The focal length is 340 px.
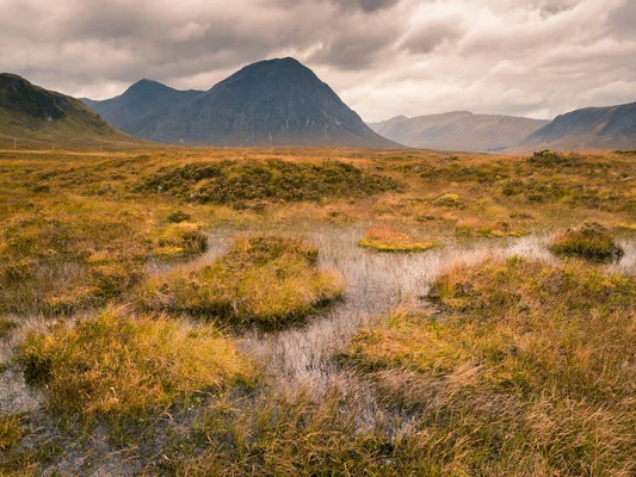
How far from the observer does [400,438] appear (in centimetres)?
542

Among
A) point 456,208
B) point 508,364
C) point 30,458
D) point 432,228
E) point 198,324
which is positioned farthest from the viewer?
point 456,208

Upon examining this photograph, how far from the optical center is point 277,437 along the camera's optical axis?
5493 mm

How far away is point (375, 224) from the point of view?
2232cm

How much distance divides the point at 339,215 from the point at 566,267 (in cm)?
1513

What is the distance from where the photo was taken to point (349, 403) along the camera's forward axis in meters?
6.33

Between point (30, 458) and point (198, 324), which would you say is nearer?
point (30, 458)

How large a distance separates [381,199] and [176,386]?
2660 cm

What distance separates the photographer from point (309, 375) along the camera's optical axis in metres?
7.24

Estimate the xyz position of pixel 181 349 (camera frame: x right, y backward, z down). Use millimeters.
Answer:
(-3003, -7425, 2460)

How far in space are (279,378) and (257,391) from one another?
0.56 metres

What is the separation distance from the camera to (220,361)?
7.17m

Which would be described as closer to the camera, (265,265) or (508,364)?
(508,364)

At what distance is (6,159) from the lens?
203 ft

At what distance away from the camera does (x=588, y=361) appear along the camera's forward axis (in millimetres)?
6808

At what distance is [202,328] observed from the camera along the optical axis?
874 centimetres

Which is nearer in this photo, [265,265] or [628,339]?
[628,339]

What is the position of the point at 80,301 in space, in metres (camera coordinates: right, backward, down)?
(-7.29, -10.30, 1.92)

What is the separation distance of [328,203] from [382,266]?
638 inches

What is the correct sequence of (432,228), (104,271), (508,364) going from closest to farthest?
(508,364) < (104,271) < (432,228)

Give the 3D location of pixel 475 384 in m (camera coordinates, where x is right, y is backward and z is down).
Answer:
(3.02, -6.49, 2.80)

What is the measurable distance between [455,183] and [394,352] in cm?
3506

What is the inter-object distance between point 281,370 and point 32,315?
7.43 metres
